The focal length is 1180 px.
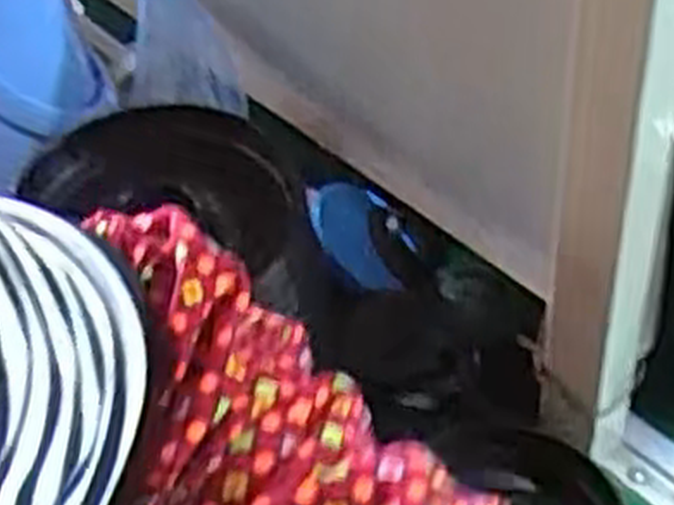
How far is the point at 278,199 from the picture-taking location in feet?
1.933

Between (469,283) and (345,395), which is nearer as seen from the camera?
(345,395)

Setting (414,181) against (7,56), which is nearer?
(7,56)

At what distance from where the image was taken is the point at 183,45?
811 millimetres

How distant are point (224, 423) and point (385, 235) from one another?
0.414 metres

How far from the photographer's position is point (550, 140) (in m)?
0.736

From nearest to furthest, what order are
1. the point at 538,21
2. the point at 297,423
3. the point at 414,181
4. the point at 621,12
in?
1. the point at 297,423
2. the point at 621,12
3. the point at 538,21
4. the point at 414,181

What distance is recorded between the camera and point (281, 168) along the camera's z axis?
60.0cm

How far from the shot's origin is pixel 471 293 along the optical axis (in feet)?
2.457

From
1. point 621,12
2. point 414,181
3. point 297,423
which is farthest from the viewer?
point 414,181

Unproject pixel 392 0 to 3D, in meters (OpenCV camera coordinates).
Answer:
(0.034, -0.153, 0.727)

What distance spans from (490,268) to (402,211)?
0.072m

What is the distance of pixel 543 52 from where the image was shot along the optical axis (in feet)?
2.218

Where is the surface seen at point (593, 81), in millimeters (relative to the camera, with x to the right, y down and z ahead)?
(145, -97, 662)

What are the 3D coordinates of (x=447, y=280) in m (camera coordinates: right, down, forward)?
(0.071, 0.018, 0.755)

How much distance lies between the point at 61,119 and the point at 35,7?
6.3cm

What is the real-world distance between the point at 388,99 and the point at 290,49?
80mm

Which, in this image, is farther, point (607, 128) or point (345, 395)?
point (607, 128)

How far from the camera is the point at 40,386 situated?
0.329m

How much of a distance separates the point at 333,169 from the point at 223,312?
0.406 meters

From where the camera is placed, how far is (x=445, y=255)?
2.476 feet

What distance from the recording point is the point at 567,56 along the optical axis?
0.662 metres

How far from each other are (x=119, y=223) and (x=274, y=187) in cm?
18.0
